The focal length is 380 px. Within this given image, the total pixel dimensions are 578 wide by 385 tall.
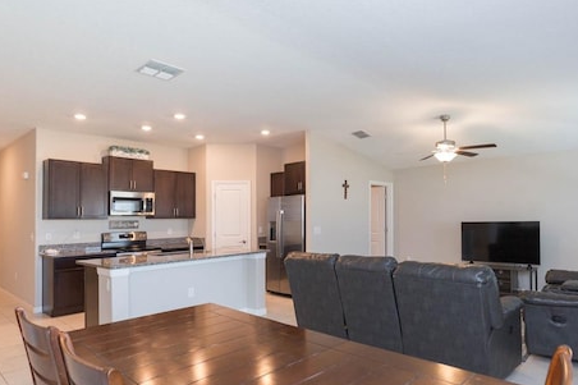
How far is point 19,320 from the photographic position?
1.54 m

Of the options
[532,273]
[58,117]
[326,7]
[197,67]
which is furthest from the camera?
[532,273]

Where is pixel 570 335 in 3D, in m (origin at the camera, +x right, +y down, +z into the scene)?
(2.54, 1.29, 3.33)

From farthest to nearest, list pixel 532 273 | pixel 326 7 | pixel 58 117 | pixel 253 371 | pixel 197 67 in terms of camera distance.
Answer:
pixel 532 273
pixel 58 117
pixel 197 67
pixel 326 7
pixel 253 371

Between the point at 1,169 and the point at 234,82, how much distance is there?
641 centimetres

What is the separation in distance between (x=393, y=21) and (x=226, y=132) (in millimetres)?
4061

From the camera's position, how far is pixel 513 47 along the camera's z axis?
10.0 ft

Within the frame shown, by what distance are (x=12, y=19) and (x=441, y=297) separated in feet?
12.3

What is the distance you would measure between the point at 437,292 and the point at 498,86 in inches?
94.3

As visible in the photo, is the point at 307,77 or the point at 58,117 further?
the point at 58,117

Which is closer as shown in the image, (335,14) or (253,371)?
(253,371)

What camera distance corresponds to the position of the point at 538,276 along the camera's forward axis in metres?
6.51

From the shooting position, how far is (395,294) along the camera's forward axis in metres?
3.14

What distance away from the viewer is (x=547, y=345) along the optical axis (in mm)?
3440

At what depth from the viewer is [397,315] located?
3.18m

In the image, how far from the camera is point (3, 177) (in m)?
7.75

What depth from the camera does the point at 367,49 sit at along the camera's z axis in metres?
3.25

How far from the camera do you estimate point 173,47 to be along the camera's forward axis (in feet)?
10.9

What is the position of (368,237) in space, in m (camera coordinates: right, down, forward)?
(1.58, 0.89, 7.45)

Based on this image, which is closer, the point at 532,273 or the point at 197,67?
the point at 197,67

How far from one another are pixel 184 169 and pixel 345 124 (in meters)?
3.68

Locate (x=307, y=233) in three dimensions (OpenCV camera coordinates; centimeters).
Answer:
(32, 70, 644)

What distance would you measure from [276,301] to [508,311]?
13.1 ft
